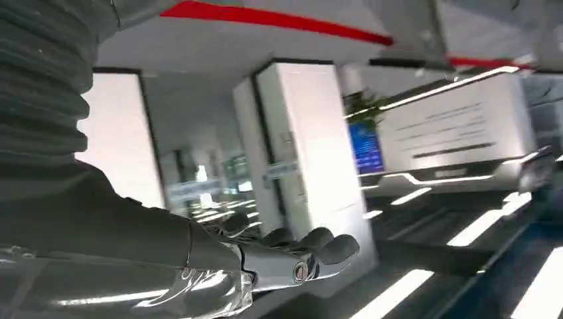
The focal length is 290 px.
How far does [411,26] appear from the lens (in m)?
1.014

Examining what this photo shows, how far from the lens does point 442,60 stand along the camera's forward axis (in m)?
1.033

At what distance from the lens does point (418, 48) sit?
1.010 m
